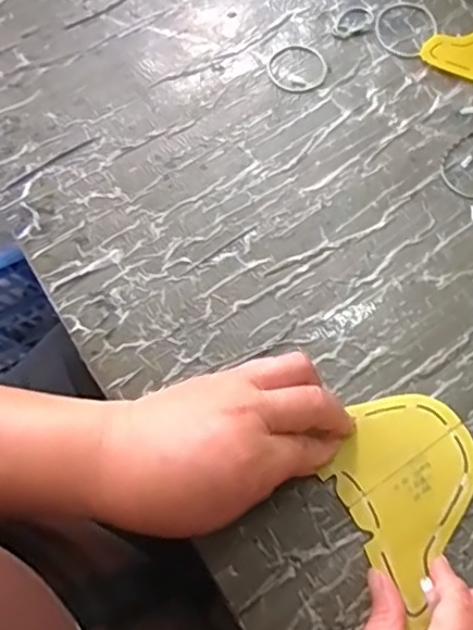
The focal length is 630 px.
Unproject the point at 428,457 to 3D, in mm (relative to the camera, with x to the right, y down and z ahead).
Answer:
(114, 83, 373)

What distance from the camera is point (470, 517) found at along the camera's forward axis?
36.3 centimetres

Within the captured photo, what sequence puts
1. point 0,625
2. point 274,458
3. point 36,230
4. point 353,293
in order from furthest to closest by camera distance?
point 36,230, point 353,293, point 274,458, point 0,625

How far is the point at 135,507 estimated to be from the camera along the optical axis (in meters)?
0.339

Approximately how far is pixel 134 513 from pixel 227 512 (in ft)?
0.150

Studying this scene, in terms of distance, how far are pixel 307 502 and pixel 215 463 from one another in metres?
0.088

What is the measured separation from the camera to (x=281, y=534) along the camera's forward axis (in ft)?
1.244

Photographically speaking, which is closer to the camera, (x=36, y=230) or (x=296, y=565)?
(x=296, y=565)

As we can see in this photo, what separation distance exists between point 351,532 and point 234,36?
368mm

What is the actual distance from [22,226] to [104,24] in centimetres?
18.1

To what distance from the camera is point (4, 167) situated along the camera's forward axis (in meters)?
0.474

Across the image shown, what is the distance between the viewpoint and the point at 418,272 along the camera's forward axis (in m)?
0.409

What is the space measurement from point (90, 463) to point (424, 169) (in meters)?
0.281

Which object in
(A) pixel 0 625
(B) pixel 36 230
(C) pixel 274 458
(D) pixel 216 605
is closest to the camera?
(A) pixel 0 625

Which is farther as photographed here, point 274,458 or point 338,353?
point 338,353

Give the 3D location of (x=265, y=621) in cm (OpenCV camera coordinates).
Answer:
(1.9, 16.2, 36.8)

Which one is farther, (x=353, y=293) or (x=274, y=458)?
(x=353, y=293)

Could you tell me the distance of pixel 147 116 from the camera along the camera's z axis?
47.5 cm

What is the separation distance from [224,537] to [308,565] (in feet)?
0.163

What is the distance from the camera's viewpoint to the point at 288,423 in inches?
13.26

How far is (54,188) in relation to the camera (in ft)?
1.518

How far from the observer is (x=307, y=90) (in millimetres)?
462

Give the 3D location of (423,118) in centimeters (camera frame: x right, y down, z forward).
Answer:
(13.8, -14.6, 43.9)
